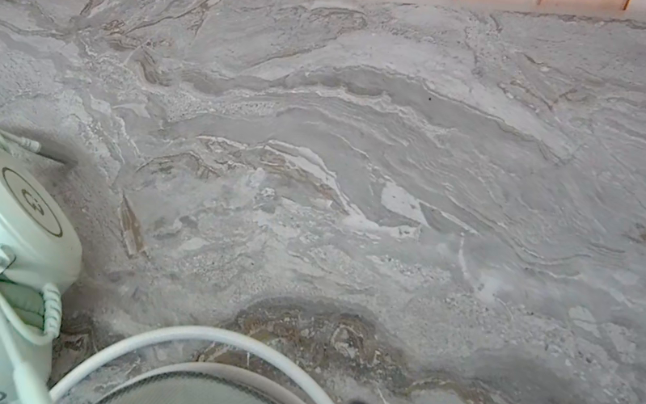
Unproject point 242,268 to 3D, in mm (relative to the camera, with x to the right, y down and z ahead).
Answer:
(-54, 39, 356)

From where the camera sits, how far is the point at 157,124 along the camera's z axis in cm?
42.6

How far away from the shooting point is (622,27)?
50.3cm

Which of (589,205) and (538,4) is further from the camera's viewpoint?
(538,4)

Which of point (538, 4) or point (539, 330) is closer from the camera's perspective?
point (539, 330)

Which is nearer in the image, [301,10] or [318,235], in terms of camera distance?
[318,235]

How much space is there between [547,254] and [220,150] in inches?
8.57

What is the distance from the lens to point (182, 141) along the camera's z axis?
1.367ft

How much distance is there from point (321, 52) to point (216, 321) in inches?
9.77

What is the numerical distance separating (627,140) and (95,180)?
372 millimetres

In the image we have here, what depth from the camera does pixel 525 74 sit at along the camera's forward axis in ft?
1.539

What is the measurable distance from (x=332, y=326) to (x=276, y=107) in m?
0.175

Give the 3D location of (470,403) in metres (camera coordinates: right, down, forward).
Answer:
(0.068, 0.093, 0.323)

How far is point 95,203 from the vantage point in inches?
14.91

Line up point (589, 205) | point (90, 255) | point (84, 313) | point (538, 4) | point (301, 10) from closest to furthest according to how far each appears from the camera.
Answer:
point (84, 313) → point (90, 255) → point (589, 205) → point (301, 10) → point (538, 4)

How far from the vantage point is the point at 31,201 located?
0.284m

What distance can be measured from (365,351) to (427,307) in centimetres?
4.5

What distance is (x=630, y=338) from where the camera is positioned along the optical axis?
35.1 centimetres

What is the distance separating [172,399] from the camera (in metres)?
0.288

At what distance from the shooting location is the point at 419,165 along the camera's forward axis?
41.2 cm

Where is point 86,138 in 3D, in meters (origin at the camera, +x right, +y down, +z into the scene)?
(-0.195, -0.047, 0.414)

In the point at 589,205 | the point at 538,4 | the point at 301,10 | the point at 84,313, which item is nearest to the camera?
the point at 84,313

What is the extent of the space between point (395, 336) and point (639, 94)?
10.31 inches
